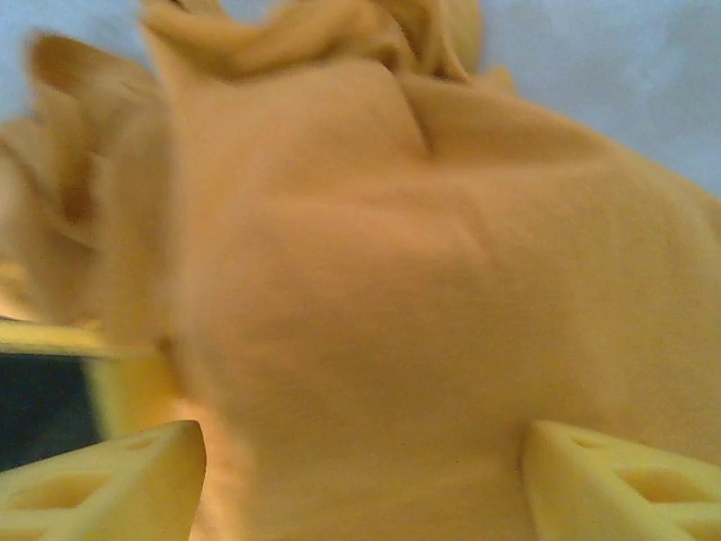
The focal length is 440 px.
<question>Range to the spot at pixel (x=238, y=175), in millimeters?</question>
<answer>108 mm</answer>
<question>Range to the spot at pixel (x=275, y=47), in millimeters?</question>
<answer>148 mm</answer>
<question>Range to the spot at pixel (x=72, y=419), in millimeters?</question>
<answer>91 mm</answer>
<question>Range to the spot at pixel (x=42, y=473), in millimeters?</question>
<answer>69 mm</answer>
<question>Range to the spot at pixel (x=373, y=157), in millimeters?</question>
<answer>111 mm</answer>
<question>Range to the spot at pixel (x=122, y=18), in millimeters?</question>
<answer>242 mm</answer>
